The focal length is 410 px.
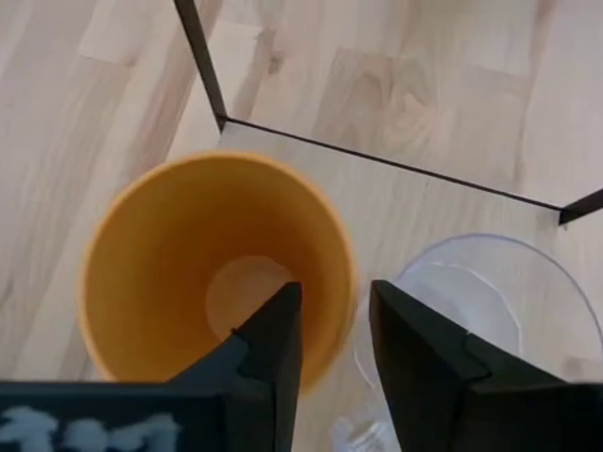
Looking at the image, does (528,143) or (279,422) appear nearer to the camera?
(279,422)

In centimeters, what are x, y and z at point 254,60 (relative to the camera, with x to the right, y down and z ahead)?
(-3.4, -11.8, 28.9)

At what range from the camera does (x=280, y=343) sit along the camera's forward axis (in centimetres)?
7.0

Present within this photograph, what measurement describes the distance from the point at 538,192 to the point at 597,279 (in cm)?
6.4

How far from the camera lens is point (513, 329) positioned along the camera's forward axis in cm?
19.7

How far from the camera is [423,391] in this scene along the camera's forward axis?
0.232ft

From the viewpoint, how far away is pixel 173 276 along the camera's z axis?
0.14 m

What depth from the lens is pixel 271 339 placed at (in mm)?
71

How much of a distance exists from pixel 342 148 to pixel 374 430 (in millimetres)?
167

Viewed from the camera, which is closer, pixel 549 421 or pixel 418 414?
pixel 549 421

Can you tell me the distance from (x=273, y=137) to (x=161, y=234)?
0.403 feet

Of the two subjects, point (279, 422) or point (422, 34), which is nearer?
point (279, 422)

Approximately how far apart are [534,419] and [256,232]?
0.11m

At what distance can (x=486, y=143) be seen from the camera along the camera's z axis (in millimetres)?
274

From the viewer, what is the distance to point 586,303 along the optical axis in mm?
247

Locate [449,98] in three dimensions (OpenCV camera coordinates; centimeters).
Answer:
(10.2, -8.8, 28.2)

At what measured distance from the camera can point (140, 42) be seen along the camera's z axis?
29.2cm

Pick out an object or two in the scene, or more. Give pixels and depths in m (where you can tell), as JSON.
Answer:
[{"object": "orange cup", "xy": [206, 263], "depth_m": 0.156}, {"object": "clear glass", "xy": [483, 301]}]
